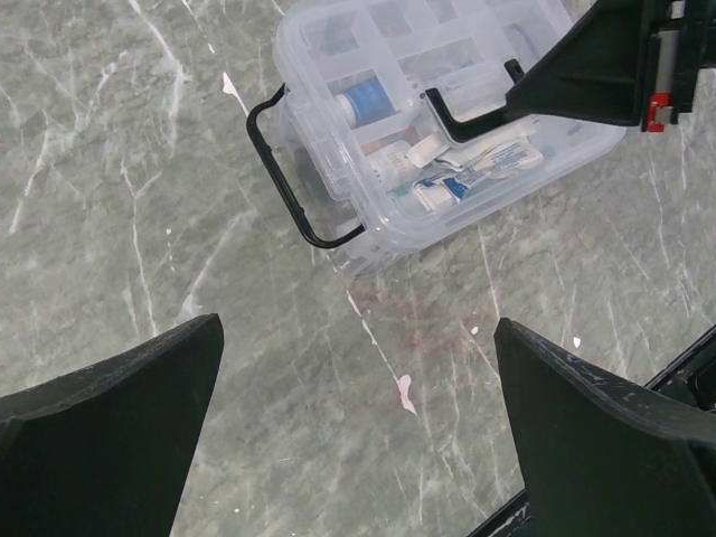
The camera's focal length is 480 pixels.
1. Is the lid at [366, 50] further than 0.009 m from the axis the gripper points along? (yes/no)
yes
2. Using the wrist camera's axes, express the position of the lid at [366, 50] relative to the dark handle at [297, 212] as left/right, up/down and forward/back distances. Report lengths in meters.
right: 0.045 m, up: 0.099 m, back: 0.014 m
